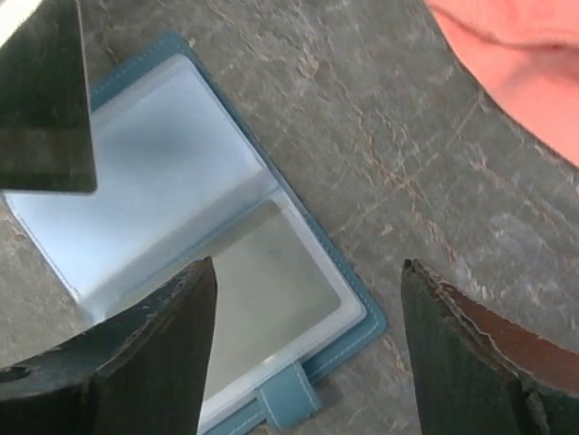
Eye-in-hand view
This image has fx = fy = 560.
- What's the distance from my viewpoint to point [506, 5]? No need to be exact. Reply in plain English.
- Around 221 mm.
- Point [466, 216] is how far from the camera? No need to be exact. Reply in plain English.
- Around 235 mm.
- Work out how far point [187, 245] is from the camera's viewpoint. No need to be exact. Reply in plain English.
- 229 mm or so.
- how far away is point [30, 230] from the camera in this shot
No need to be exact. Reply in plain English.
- I'd say 230 mm.
